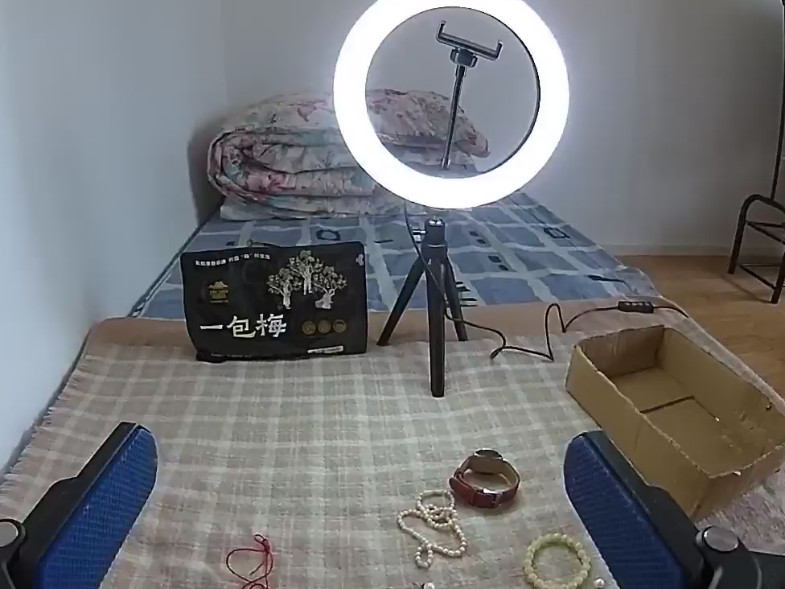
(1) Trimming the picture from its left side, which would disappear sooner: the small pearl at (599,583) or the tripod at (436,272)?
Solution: the tripod
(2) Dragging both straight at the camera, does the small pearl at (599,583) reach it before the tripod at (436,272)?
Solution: yes
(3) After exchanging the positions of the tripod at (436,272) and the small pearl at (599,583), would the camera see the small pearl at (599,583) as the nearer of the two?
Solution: no
